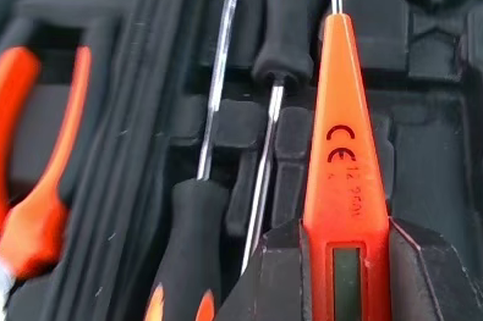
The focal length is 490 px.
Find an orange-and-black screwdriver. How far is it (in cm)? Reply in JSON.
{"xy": [346, 217], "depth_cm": 9.0}
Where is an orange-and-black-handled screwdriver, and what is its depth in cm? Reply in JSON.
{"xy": [186, 288], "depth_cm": 15.3}
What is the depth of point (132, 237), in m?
0.16
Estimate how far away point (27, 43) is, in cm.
19.2
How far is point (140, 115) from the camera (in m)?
0.17
